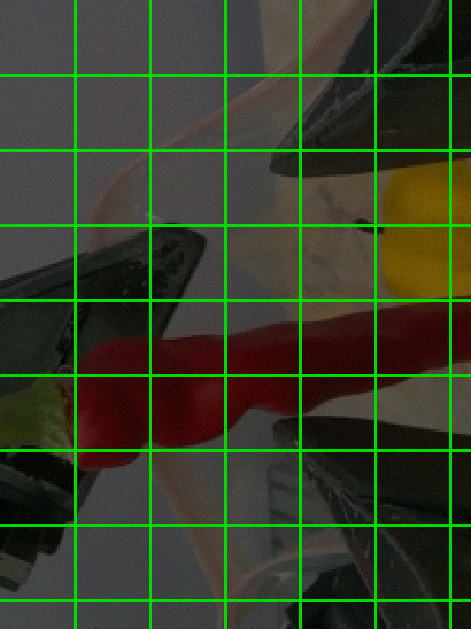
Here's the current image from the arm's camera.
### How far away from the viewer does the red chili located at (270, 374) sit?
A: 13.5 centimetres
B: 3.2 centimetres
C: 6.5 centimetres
A

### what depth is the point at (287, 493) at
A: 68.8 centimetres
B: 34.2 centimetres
A

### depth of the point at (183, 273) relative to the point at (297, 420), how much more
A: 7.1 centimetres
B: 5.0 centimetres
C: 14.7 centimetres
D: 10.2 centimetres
B

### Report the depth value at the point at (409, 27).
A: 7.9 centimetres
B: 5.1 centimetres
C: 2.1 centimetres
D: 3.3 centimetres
A

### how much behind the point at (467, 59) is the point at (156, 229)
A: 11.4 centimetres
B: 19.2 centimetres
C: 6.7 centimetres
A

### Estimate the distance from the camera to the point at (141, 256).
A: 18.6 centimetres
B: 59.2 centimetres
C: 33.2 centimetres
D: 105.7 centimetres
A

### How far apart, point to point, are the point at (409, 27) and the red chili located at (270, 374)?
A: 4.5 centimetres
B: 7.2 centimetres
B

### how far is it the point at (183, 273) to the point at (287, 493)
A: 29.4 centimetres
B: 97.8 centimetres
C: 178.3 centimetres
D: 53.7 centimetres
D

